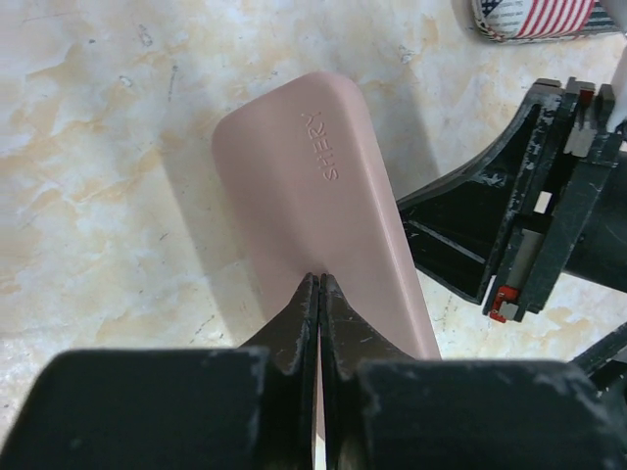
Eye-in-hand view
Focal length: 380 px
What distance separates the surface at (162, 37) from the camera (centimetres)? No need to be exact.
20
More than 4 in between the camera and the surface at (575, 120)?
yes
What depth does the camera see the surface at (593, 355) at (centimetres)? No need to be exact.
33
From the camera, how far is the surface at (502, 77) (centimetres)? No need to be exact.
27
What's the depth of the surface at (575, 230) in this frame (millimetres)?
143
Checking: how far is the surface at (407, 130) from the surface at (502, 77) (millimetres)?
91
